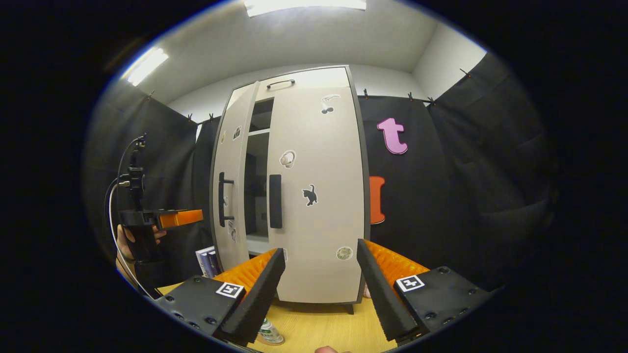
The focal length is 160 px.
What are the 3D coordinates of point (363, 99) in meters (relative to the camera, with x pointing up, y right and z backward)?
(0.713, 0.381, -1.034)

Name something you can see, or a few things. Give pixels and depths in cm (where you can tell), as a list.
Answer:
- cabinet [314,147]: 44.8 cm
- wooden table [319,328]

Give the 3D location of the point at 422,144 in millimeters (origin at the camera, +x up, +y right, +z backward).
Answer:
(272, 728, -857)

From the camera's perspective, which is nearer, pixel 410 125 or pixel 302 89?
pixel 302 89

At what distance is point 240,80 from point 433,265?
9.791ft

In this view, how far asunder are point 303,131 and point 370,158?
0.621 m

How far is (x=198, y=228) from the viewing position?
40.60 inches

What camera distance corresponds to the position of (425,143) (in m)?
0.849

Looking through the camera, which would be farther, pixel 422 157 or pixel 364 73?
pixel 364 73

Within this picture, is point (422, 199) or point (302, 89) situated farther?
point (422, 199)

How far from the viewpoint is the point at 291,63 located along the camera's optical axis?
147.6cm

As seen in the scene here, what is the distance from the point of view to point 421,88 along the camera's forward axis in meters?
1.361

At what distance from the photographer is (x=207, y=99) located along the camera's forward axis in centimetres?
152.9

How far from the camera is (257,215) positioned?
0.839 m

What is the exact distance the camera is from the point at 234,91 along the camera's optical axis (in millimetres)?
583

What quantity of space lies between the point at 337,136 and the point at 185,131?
1461 mm

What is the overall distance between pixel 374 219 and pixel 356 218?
59.1 centimetres

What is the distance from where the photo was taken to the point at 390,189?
894 millimetres
